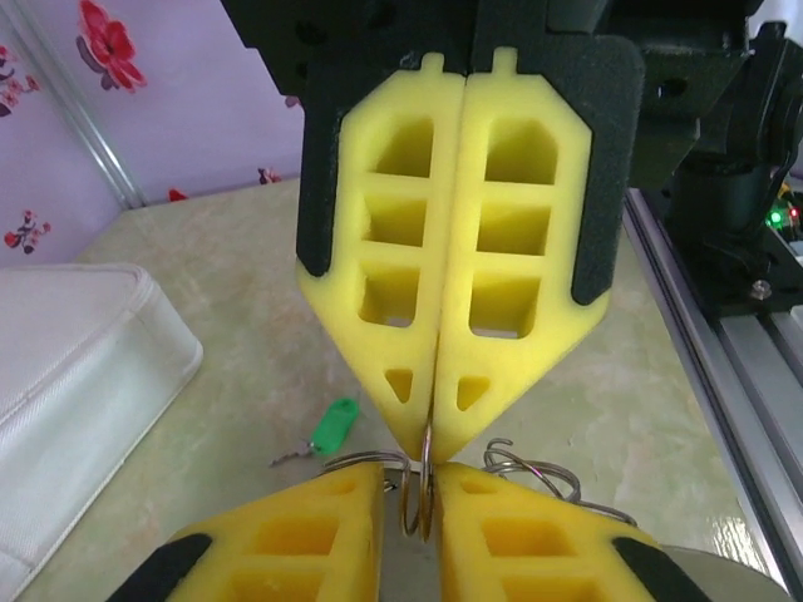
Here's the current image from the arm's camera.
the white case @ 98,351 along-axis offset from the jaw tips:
0.21 meters
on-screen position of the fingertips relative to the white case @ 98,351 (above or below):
below
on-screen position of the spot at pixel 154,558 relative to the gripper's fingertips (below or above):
below
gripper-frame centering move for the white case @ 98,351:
left: 0.22 meters, then down: 0.13 meters
